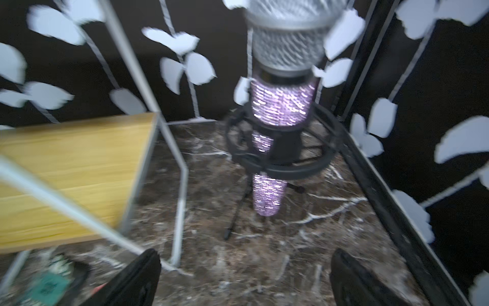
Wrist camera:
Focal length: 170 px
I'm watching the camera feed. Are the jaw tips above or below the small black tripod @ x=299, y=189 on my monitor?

Below.

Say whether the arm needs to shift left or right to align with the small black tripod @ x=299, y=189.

Right.

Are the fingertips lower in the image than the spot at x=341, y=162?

Yes.

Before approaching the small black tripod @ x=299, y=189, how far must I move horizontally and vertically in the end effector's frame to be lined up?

Right 4.9 in, down 5.5 in.

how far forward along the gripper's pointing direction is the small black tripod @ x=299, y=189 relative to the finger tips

9.7 in.

